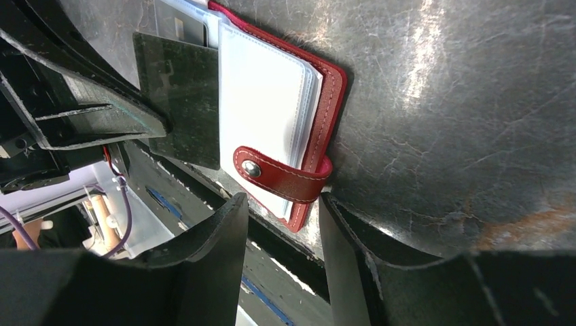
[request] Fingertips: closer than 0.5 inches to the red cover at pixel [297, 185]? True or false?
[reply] false
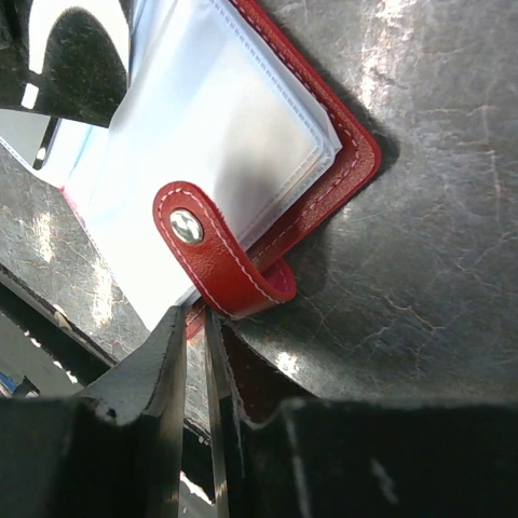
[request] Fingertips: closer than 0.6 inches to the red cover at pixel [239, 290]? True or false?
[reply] false
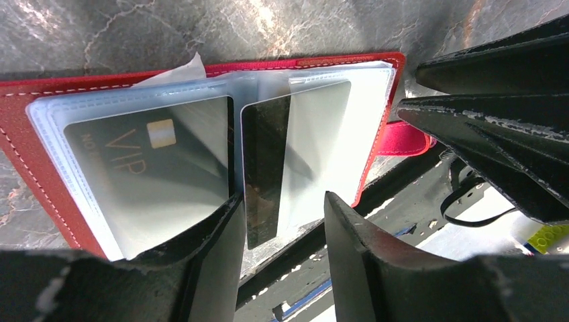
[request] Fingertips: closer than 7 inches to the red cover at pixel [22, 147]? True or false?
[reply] true
